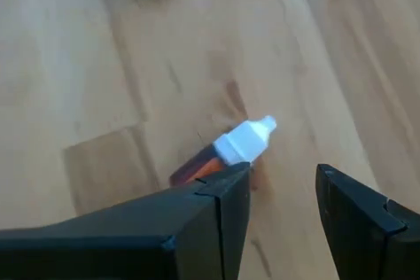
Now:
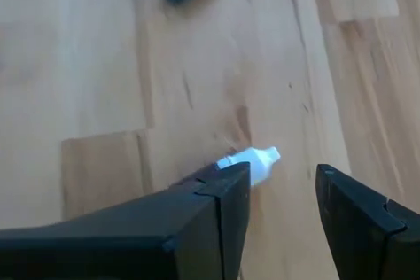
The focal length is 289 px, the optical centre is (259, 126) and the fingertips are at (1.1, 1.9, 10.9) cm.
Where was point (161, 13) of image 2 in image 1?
[132, 3]
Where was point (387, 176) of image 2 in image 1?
[401, 137]
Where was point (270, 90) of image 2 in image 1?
[257, 59]
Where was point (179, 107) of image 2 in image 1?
[168, 95]
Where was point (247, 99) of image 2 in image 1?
[235, 74]
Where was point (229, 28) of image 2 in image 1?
[203, 3]
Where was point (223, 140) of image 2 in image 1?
[218, 119]
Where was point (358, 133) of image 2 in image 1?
[358, 88]
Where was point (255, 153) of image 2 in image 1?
[251, 127]
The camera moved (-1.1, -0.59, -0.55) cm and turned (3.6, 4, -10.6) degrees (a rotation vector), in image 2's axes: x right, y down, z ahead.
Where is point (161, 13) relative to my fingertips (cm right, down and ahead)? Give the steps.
Same point in image 1: (132, 3)
Lens distortion: small
Without the rotation = (132, 3) rotated by (-3.6, -4, 10.6) degrees = (135, -2)
Disparity in x = 135 − 161 = -26 px
Pixels from centre = 135 − 259 = -124 px
Depth = (focal length × move right − pixels from centre × move ahead) ÷ disparity = (289 × (-1.1) − (-124) × (-0.55)) ÷ (-26) = (-317.9 − 68.2) ÷ (-26) = -386.1 ÷ (-26) = 14.9 cm
Right of the camera = (x − centre x) × depth ÷ focal length = (161 − 259) × 14.9 ÷ 289 = -5.1 cm
Down from the camera = (y − centre y) × depth ÷ focal length = (13 − 126) × 14.9 ÷ 289 = -5.8 cm
From the fingertips = (right, down, depth) − fingertips = (-5.1, -5.8, 14.9) − (1.1, 1.9, 10.9) = (-6.2, -7.7, 4.0) cm
Between the fingers? no
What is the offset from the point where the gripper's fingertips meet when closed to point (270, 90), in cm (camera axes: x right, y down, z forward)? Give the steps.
Same point in image 1: (257, 59)
Lens distortion: small
Without the rotation = (257, 59) rotated by (-3.6, -4, 10.6) degrees = (248, 77)
Disparity in x = 248 − 270 = -22 px
Pixels from centre = 248 − 259 = -11 px
Depth = (focal length × move right − pixels from centre × move ahead) ÷ disparity = (289 × (-1.1) − (-11) × (-0.55)) ÷ (-22) = (-317.9 − 6.05) ÷ (-22) = -323.95 ÷ (-22) = 14.7 cm
Right of the camera = (x − centre x) × depth ÷ focal length = (270 − 259) × 14.7 ÷ 289 = 0.6 cm
Down from the camera = (y − centre y) × depth ÷ focal length = (90 − 126) × 14.7 ÷ 289 = -1.8 cm
From the fingertips = (right, down, depth) − fingertips = (0.6, -1.8, 14.7) − (1.1, 1.9, 10.9) = (-0.5, -3.7, 3.8) cm
Between the fingers? no
